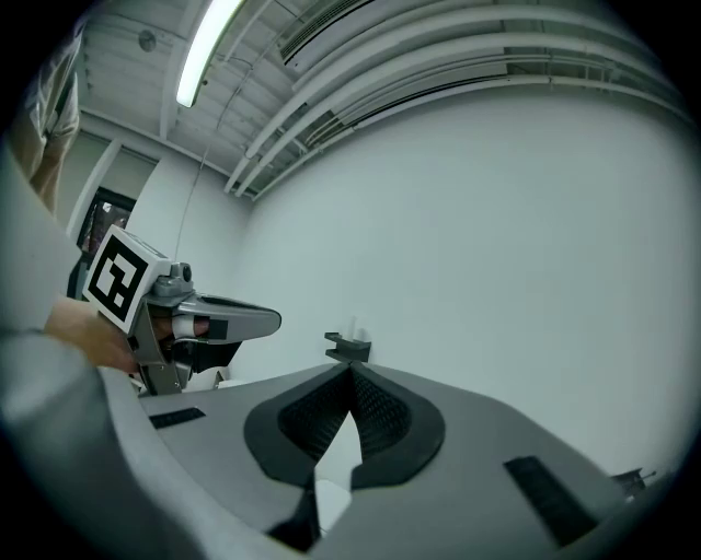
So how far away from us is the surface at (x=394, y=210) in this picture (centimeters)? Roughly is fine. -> About 69 centimeters.
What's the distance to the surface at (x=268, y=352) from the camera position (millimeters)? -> The depth is 1024 millimeters.
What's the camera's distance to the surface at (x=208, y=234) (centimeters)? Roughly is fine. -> I'd say 179 centimeters.
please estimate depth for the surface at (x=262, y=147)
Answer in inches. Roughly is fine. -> Estimated at 55 inches.
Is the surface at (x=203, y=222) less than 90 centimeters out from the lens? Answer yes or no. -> no
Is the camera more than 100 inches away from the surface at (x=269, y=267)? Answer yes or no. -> no
